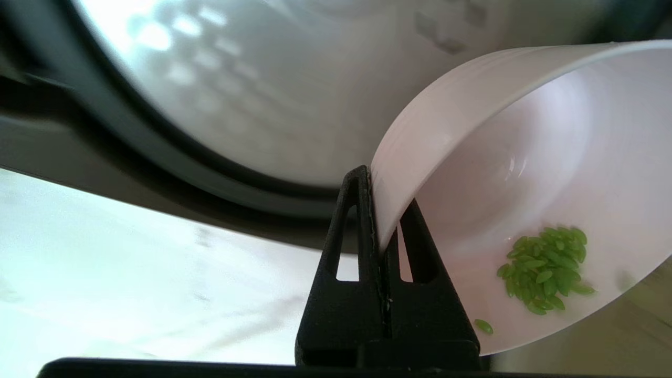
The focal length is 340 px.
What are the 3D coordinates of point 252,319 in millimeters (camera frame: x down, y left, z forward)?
(164, 110, 446)

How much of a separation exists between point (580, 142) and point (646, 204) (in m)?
0.037

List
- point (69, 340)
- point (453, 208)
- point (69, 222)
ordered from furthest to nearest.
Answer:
1. point (69, 340)
2. point (69, 222)
3. point (453, 208)

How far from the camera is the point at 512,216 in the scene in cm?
17.4

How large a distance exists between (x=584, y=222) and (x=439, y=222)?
0.215ft

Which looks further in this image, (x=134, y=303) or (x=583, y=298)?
(x=134, y=303)

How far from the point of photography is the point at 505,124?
15.1 cm

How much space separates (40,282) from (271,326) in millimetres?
275

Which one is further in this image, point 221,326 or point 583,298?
point 221,326

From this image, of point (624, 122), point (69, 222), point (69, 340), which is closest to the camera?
point (624, 122)

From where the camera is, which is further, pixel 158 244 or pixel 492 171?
pixel 158 244

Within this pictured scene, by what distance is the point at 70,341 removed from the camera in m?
0.463

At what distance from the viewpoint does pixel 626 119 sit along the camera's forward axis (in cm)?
13.3

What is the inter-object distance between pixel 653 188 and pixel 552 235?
43mm

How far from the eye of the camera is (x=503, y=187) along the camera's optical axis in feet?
0.553

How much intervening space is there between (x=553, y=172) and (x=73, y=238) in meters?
0.445

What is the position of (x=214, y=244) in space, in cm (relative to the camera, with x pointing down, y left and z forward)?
(5.7, 13.8, 38.7)

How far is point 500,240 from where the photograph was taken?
0.178m

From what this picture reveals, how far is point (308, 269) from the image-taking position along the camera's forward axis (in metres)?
0.393

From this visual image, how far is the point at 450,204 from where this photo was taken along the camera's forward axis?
17.2 cm

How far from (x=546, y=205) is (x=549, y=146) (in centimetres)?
3.0

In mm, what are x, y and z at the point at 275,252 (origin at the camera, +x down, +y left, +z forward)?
(66, 70, 387)

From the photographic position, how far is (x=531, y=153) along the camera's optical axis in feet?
0.519
